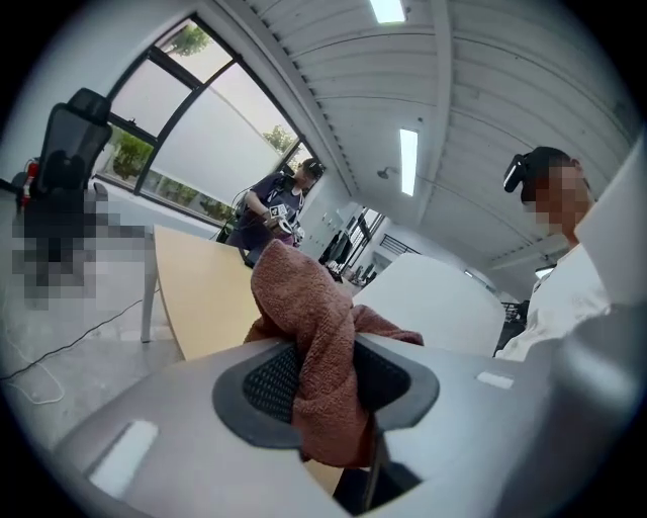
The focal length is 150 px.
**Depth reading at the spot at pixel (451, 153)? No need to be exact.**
1.3 meters

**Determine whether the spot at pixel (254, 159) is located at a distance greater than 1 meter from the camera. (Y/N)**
Y

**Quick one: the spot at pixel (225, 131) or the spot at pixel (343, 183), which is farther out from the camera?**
the spot at pixel (343, 183)

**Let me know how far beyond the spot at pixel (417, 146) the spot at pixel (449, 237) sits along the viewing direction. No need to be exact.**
1.7 meters

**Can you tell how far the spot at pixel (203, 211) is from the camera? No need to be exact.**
1.9 meters

